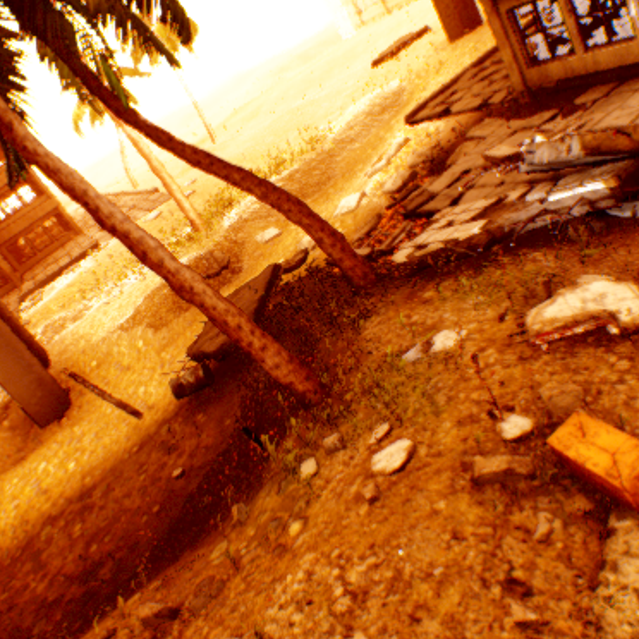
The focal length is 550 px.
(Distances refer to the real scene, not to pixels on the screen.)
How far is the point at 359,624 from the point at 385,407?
2.73 m

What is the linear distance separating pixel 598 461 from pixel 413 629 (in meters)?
1.75

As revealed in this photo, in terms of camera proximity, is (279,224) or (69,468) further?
(279,224)

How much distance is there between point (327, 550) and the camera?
4.93m

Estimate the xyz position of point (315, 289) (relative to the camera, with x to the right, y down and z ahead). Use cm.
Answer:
(-15, -69, 1223)

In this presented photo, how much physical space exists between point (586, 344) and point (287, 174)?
1842 cm

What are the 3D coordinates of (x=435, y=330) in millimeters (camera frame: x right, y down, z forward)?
(1485, 125, 7457)

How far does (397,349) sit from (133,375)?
1158 cm

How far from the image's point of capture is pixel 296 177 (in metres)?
22.4

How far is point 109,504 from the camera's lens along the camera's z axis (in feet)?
37.0

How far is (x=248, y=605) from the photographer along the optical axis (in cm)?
498

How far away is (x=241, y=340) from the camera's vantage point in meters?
7.70

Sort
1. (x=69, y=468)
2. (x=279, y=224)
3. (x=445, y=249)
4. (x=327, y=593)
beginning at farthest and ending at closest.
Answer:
(x=279, y=224)
(x=69, y=468)
(x=445, y=249)
(x=327, y=593)

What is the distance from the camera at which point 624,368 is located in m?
5.44

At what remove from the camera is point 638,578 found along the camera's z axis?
372cm

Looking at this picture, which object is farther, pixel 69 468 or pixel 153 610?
pixel 69 468

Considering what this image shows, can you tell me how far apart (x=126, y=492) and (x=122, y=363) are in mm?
7205

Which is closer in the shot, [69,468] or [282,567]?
[282,567]

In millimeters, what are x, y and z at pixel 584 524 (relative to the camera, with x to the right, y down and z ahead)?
(1865, 1451, 4240)

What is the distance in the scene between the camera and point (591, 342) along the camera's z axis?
19.3ft

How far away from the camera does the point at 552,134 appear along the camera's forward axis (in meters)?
11.6

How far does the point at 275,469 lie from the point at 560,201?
548cm

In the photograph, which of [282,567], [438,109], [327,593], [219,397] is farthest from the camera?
[438,109]
